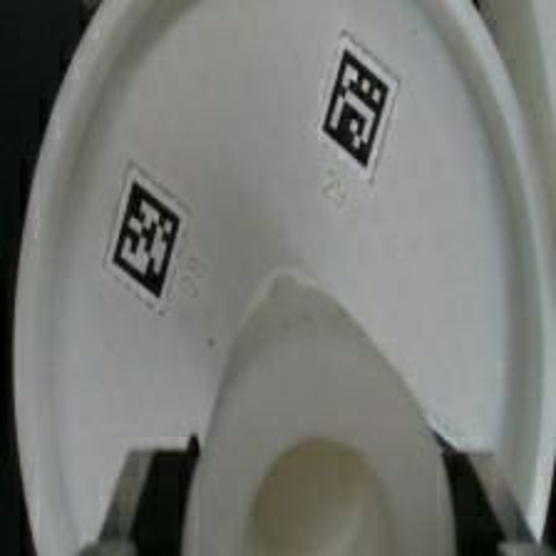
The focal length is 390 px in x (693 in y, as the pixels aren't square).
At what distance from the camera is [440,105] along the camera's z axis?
6.26 inches

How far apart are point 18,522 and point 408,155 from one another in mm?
182

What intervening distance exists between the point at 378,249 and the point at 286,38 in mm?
61

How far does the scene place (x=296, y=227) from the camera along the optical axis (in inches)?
6.27

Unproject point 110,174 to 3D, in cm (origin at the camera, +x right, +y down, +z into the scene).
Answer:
(-6.8, -2.2, 15.7)

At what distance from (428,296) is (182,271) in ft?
0.328

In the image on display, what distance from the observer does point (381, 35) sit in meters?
0.158

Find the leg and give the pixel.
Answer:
(318,410)

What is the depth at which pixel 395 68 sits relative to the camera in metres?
0.159

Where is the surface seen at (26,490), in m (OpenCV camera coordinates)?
(-0.096, 0.046, 0.147)

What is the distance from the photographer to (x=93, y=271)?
6.20 inches

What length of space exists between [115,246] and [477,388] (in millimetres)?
150

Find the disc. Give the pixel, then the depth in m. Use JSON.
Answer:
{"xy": [224, 150], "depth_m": 0.158}

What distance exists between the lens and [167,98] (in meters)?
0.157

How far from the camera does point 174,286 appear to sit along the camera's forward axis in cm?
15.8

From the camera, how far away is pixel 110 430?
0.521 feet
